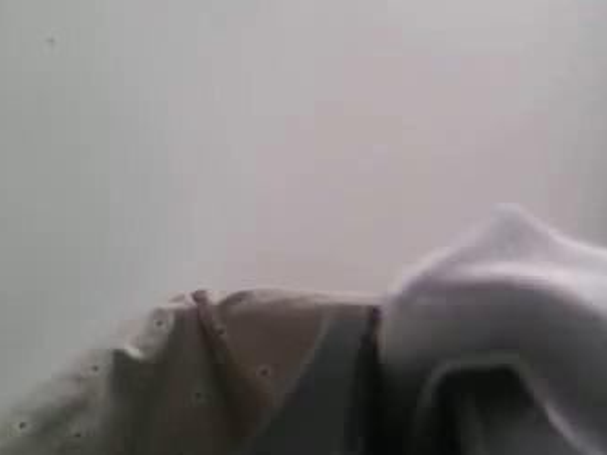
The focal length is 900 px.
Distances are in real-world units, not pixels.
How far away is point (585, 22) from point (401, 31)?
36.4cm

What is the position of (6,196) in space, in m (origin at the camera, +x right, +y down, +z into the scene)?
(-0.145, -0.017, 0.465)

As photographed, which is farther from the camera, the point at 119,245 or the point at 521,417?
the point at 119,245

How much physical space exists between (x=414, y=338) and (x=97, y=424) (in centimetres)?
42.2

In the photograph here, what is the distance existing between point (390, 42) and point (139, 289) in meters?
0.287

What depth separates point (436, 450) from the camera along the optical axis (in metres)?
0.090

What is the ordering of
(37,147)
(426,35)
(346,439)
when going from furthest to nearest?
(426,35)
(37,147)
(346,439)

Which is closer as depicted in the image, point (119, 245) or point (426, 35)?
point (119, 245)

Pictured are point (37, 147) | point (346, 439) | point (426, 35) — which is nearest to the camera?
point (346, 439)

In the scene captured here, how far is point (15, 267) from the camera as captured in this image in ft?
1.548

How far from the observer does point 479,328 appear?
0.105m

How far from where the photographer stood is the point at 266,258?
0.603m

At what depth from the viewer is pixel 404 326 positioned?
0.357ft

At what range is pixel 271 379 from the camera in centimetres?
51.5

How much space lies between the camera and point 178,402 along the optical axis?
20.69 inches

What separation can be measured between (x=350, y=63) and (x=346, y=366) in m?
0.573

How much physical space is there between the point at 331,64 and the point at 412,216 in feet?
0.513

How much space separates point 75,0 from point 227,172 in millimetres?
142

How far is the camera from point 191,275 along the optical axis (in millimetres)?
557

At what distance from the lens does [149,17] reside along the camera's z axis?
51.8 cm

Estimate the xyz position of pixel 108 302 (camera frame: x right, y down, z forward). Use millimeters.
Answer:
(-105, 40, 515)

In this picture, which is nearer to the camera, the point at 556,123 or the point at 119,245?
the point at 119,245

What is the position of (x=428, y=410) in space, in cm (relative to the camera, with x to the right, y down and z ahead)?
(1.3, 1.8, 9.3)
